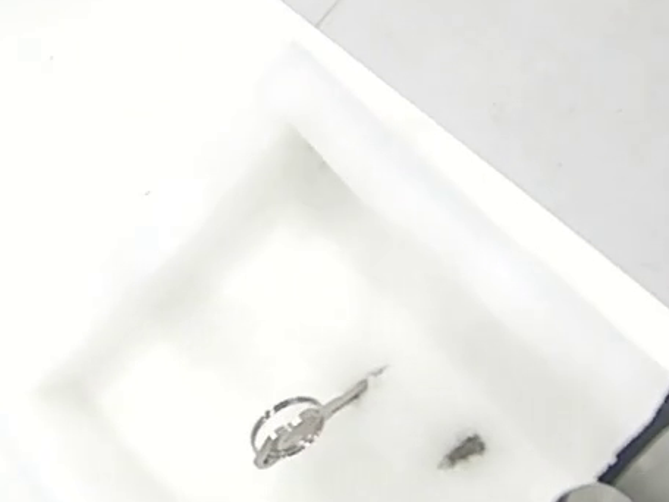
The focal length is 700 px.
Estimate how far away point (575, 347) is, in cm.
18.0
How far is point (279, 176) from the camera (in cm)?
25.6
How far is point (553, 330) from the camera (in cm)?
18.4
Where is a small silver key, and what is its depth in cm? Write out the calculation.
Position in the image: (307, 423)
Endpoints: (253, 451), (377, 368)
Size in the image = √((377 − 253)² + (451 − 368)²) = 149 px
Real size ≈ 5.0 cm
Depth = focal length × real size / size in the image = 700 × 5.0 / 149 = 23.5 cm
